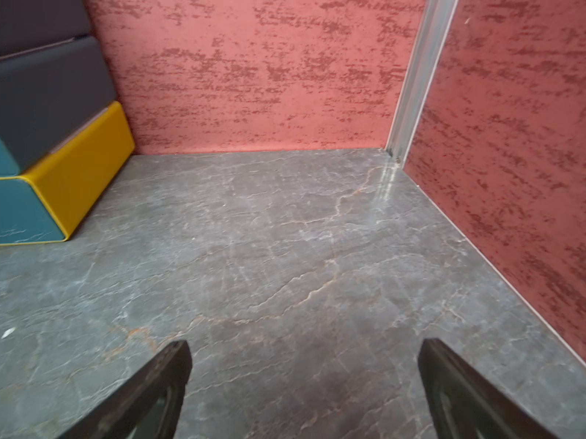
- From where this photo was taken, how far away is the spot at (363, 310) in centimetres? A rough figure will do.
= 23
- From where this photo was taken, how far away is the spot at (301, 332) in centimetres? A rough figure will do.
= 21
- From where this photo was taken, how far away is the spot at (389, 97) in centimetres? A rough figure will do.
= 46
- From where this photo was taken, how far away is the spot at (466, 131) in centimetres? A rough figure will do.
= 36
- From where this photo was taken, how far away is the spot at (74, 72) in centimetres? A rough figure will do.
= 28
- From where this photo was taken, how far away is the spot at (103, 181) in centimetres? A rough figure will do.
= 33
